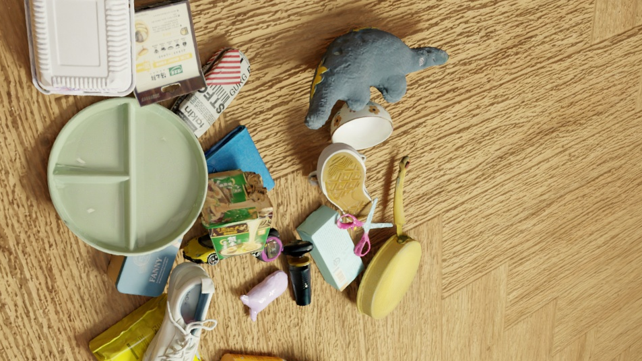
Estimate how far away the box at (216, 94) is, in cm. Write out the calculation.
Edges: (244, 53), (186, 124)
True size ≈ 14.1 cm
Size in the image = √((244 − 186)² + (124 − 53)²) = 92 px
Focal length ≈ 620 px
Depth = focal length × true size / size in the image = 620 × 14.1 / 92 = 95.0 cm
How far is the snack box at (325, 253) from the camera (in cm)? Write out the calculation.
Edges: (311, 212), (352, 281)
True size ≈ 16.0 cm
Size in the image = √((352 − 311)² + (281 − 212)²) = 80 px
Depth = focal length × true size / size in the image = 620 × 16.0 / 80 = 124.0 cm
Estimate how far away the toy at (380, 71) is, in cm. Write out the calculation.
Edges: (309, 102), (448, 54)
True size ≈ 25.3 cm
Size in the image = √((448 − 309)² + (102 − 54)²) = 147 px
Depth = focal length × true size / size in the image = 620 × 25.3 / 147 = 106.7 cm
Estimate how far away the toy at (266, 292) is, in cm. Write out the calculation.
Edges: (286, 273), (249, 311)
True size ≈ 10.2 cm
Size in the image = √((286 − 249)² + (311 − 273)²) = 53 px
Depth = focal length × true size / size in the image = 620 × 10.2 / 53 = 119.3 cm
